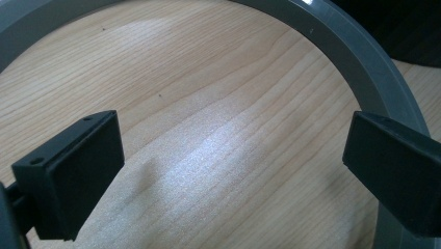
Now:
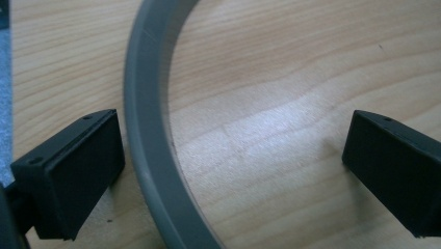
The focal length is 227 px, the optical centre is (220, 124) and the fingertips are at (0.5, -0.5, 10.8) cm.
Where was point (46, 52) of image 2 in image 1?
out of view
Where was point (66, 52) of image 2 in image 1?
out of view
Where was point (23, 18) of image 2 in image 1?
out of view
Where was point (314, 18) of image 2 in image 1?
[100, 84]
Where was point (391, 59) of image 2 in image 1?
[169, 105]
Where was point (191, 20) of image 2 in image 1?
out of view
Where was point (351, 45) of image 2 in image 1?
[133, 102]
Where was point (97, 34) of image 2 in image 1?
out of view
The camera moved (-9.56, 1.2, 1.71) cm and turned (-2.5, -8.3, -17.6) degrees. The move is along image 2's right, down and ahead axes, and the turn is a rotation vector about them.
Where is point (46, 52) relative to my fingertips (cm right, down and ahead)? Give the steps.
Same point in image 1: out of view, so can't triangulate
Estimated depth ≈ 11.5 cm
Right of the camera ≈ -9.0 cm
Down from the camera ≈ -3.7 cm
From the fingertips = (right, down, depth) − fingertips = (-9.0, -3.7, 11.5) − (0.5, -0.5, 10.8) = (-9.5, -3.2, 0.7) cm
If I closed now, would that point be between the fingertips? no
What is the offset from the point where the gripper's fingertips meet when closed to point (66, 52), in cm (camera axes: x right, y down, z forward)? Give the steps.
Same point in image 1: out of view, so can't triangulate
Estimated depth ≈ 11.5 cm
Right of the camera = (x − centre x) × depth / focal length = (66 − 220) × 11.5 / 227 = -7.8 cm
Down from the camera = (y − centre y) × depth / focal length = (52 − 124) × 11.5 / 227 = -3.6 cm
From the fingertips = (right, down, depth) − fingertips = (-7.8, -3.6, 11.5) − (0.5, -0.5, 10.8) = (-8.3, -3.1, 0.7) cm
If I closed now, would that point be between the fingertips? no
